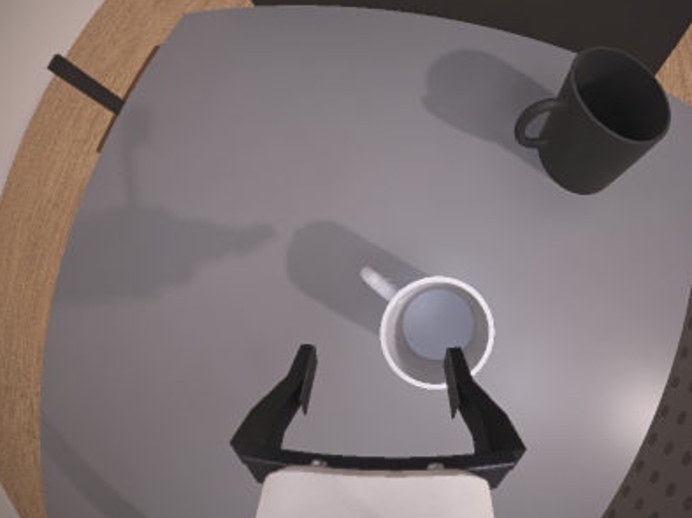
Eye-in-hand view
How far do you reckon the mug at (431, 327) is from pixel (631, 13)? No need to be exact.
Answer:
About 55 cm apart.
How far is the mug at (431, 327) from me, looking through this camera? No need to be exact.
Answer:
The camera is 28 cm from the mug at (431, 327).
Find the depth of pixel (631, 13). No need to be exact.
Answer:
Maybe 27 cm.
